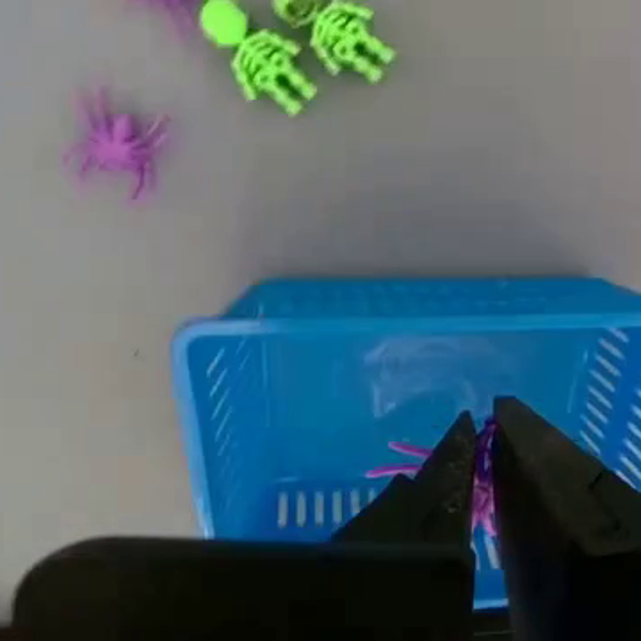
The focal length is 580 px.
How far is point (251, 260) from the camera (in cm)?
19.1
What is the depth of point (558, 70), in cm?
17.7
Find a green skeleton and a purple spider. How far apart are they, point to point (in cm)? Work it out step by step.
Green skeleton: at (269, 77), depth ≈ 15.7 cm
Purple spider: at (120, 145), depth ≈ 16.6 cm
Offset in the image plane ≈ 4.8 cm
Depth offset = 16.6 − 15.7 = 0.9 cm
Total distance = √(offset in the image plane² + depth offset²) = √(4.8² + 0.9²) = 4.9 cm
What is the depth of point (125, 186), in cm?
17.4
